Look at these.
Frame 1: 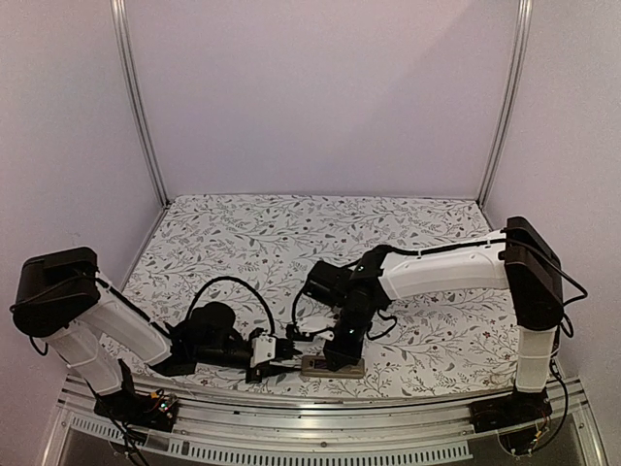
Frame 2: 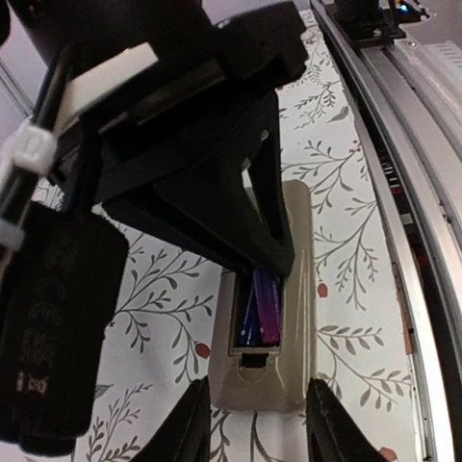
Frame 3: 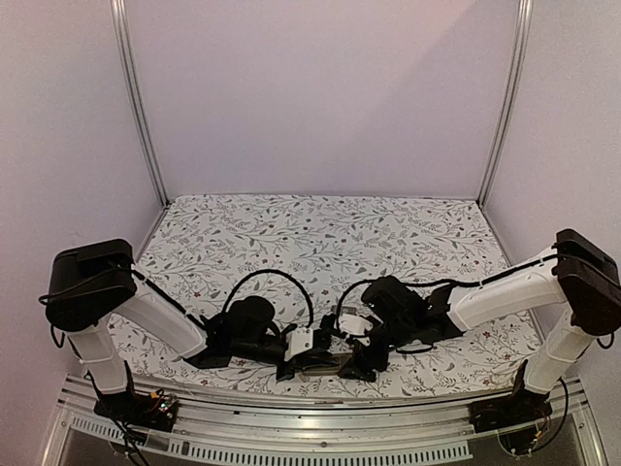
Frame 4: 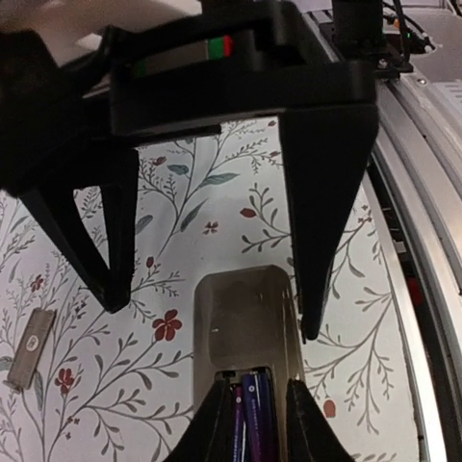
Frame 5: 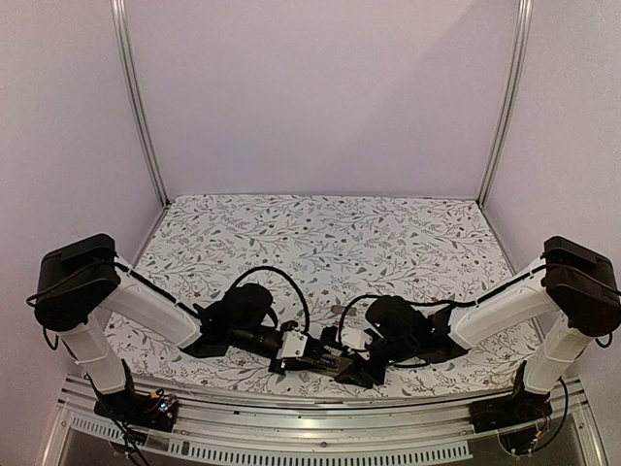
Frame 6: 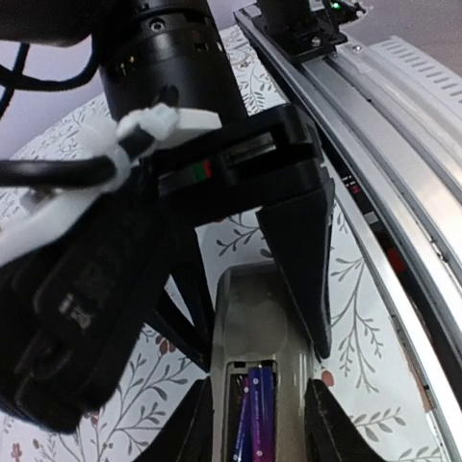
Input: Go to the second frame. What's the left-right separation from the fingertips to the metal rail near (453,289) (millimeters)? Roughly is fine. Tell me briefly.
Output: Roughly 97 millimeters to the right.
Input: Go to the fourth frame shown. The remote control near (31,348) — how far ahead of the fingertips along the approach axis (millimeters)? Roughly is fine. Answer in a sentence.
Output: The remote control near (31,348) is 55 millimeters ahead.
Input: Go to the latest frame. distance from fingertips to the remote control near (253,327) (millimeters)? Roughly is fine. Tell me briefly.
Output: approx 49 millimeters
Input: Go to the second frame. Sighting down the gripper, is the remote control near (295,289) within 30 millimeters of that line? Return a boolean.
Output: True
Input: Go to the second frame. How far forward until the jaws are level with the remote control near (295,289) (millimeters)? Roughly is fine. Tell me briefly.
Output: The remote control near (295,289): 58 millimeters.
